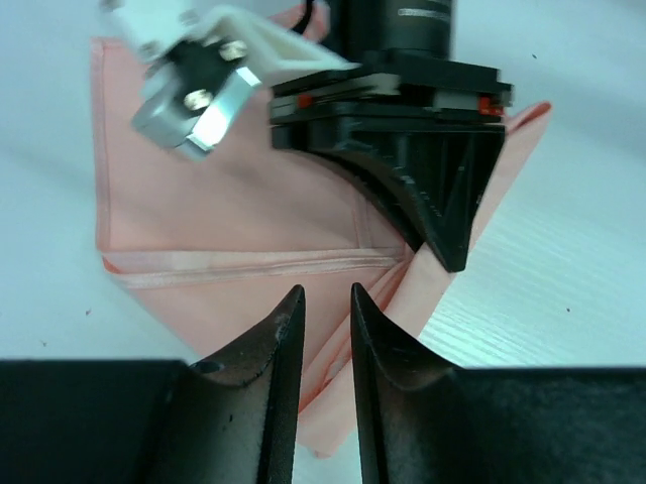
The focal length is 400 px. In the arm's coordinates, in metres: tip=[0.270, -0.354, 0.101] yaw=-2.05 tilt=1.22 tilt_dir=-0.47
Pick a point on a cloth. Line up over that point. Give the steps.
Cloth: pixel (212, 239)
Going straight down, the gripper lands at: (332, 327)
Offset right in the picture ≈ -0.076 m
Offset up in the picture ≈ 0.056 m
Picture right, in the arm's axes = (cos(yaw), sin(yaw)) = (cos(-2.05), sin(-2.05)) = (-0.461, -0.887)
Picture up, in the arm's axes = (-sin(yaw), cos(yaw)) = (0.887, -0.461)
Move = offset right · picture right + offset up · picture up = -0.076 · (-0.461, -0.887) + 0.056 · (0.887, -0.461) = (0.085, 0.042) m
Target = tip + move = (0.270, -0.354) + (0.085, 0.042) = (0.355, -0.312) m
Distance to move = √(0.085² + 0.042²) = 0.095 m
Lined up before the move (within 0.02 m)? 0.095 ≥ 0.02, so no
